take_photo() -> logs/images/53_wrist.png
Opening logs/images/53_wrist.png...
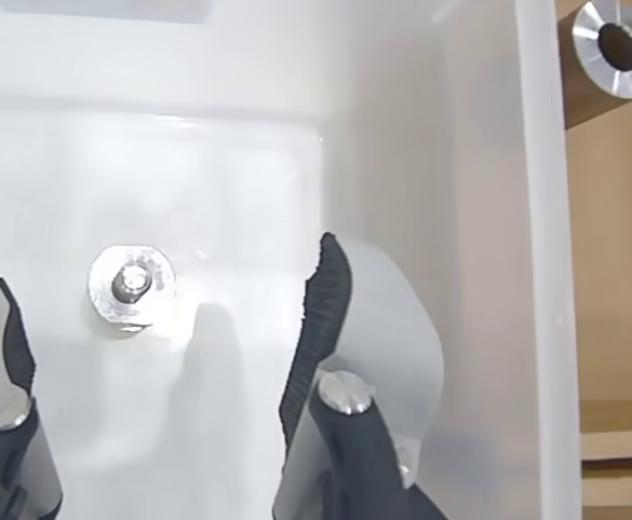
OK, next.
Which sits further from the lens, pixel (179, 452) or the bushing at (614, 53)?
The bushing at (614, 53)

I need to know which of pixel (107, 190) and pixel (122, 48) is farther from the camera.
Pixel (107, 190)

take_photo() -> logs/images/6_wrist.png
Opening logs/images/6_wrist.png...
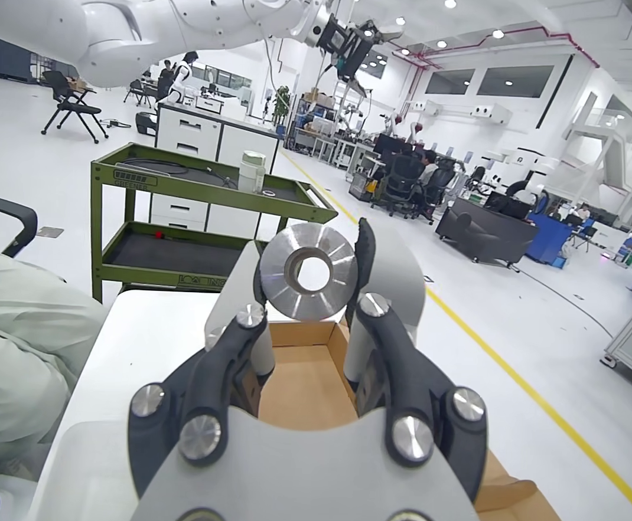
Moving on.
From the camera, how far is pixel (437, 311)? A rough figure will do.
212 centimetres

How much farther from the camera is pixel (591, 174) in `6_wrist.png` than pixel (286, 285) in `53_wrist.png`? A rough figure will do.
494 centimetres

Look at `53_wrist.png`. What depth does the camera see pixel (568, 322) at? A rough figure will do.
12 centimetres

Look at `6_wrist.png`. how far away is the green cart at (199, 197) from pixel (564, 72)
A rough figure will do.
713 centimetres

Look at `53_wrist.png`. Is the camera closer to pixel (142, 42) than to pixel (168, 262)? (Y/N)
Y

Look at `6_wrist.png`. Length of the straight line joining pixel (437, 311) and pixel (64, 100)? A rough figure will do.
462 centimetres

